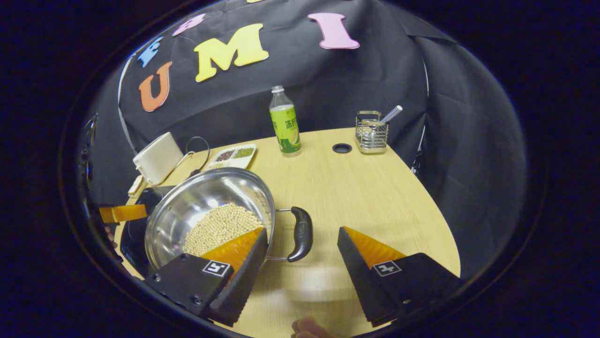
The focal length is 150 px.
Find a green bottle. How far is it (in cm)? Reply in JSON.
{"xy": [282, 109], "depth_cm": 34.2}
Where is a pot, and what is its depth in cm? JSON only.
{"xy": [223, 186], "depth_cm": 28.3}
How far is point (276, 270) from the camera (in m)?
0.176
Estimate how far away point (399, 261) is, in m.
0.066
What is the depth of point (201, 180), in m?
0.275
